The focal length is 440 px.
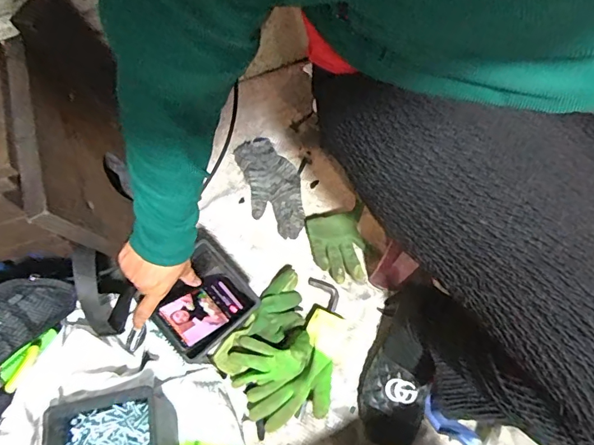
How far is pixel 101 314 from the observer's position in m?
0.58

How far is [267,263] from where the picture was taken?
2.528ft

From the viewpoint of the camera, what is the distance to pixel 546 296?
0.922ft

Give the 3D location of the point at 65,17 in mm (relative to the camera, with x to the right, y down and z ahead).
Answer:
(-289, -257, 580)

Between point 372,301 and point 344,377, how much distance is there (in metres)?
0.13

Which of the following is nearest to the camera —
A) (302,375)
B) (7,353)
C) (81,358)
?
(7,353)

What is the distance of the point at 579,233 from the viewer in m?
0.27

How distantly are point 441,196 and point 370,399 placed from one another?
0.42 metres

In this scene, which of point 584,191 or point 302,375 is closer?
point 584,191

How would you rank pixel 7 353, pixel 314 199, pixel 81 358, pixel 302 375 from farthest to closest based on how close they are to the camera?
1. pixel 314 199
2. pixel 302 375
3. pixel 81 358
4. pixel 7 353

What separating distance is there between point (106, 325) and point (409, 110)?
471 mm

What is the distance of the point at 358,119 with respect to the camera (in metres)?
0.38

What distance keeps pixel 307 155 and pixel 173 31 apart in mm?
578

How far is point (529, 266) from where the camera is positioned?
288 mm

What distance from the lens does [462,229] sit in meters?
0.32

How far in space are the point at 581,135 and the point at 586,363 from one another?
155mm

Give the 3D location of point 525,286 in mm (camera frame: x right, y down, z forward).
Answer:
(154, 43, 291)

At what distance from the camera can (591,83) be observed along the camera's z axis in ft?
0.96

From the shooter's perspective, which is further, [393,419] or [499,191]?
[393,419]

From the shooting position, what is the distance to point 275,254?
0.78 meters

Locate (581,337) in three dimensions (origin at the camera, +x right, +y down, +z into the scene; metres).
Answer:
(0.176, 0.071, 0.265)

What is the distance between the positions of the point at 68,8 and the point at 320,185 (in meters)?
0.45

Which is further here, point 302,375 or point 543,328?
point 302,375
